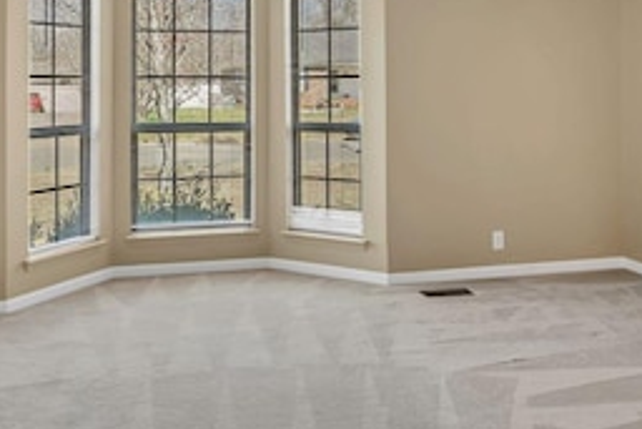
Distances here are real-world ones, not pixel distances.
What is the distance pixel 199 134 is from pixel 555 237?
8.80 ft

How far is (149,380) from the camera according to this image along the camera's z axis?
11.9 feet

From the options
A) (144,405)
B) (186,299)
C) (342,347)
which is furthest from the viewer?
(186,299)

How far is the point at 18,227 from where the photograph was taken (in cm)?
459

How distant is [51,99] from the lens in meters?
4.86

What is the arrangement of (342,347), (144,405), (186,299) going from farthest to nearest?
(186,299)
(342,347)
(144,405)

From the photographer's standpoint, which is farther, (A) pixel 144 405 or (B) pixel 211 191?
(B) pixel 211 191

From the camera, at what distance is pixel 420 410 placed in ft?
11.1

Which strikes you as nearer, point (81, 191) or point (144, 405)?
point (144, 405)

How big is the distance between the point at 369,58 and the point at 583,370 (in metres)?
2.40

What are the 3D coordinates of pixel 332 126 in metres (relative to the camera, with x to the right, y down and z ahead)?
(0.07, -0.65, 5.43)

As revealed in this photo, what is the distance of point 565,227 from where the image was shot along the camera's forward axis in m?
5.65

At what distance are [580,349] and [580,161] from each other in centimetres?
191

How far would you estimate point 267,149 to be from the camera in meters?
5.56

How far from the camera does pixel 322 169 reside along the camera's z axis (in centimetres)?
553

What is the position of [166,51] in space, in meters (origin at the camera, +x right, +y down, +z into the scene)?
(-1.13, -1.19, 5.32)

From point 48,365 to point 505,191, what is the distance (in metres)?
3.25

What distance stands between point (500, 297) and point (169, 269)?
2.27 metres

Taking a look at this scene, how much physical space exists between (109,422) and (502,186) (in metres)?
3.29

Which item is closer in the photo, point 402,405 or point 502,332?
point 402,405

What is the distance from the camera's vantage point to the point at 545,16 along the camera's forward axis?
536 centimetres

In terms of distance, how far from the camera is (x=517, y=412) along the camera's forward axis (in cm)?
338

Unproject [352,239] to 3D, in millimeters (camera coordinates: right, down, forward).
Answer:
(207, 151, 5380)
